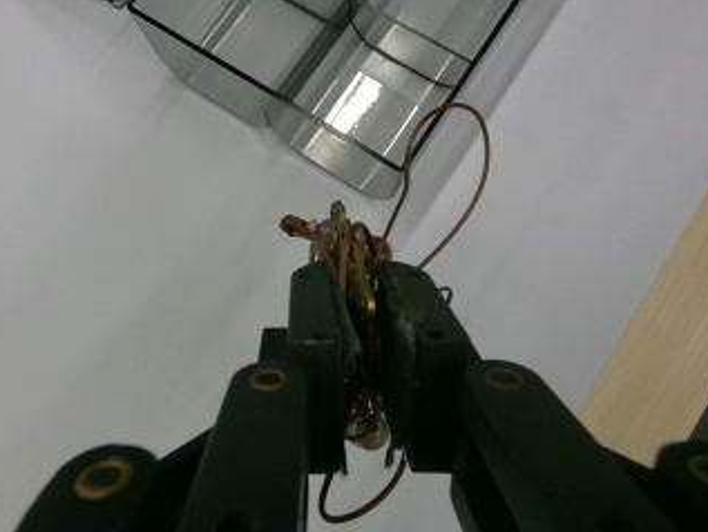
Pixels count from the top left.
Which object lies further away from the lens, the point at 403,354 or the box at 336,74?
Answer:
The box at 336,74 is further.
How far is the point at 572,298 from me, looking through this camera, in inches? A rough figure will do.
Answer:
It's about 8 in away.
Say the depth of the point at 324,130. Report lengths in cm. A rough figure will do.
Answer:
Maybe 17 cm.
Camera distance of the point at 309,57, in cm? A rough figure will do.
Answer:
I'd estimate 22 cm.
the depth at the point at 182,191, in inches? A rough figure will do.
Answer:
The depth is 8 in.
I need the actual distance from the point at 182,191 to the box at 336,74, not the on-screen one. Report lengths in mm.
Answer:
I'd say 87 mm.
